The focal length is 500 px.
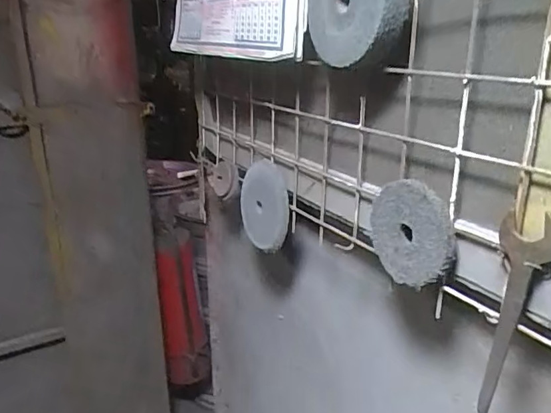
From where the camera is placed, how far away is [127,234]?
1.262 m

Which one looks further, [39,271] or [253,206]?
[39,271]

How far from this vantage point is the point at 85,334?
49.56 inches

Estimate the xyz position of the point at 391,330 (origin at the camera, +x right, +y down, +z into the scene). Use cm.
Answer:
(12.1, 13.0, 53.1)

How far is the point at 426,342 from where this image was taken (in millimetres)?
492

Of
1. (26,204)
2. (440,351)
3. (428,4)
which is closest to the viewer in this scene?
(428,4)

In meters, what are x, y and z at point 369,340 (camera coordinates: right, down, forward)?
(0.104, 0.149, 0.564)

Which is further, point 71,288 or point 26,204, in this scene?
point 71,288

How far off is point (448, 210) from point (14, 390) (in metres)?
1.262

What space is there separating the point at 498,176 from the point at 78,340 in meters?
1.168

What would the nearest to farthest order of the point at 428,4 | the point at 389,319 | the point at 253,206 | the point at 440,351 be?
the point at 428,4
the point at 440,351
the point at 389,319
the point at 253,206

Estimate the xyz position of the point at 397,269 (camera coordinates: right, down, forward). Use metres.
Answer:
(0.101, 0.053, 0.420)

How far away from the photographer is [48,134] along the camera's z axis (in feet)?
3.648

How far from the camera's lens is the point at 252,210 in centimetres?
61.2

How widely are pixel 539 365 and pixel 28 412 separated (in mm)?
1257

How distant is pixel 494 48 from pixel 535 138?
0.246ft

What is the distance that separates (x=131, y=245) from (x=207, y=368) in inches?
18.00

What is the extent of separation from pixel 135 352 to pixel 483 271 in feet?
3.586

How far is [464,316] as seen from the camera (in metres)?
0.443

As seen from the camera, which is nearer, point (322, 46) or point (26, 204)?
point (322, 46)

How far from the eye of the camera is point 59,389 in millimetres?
1268

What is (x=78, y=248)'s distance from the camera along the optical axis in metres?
1.194

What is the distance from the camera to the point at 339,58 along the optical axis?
52.0cm
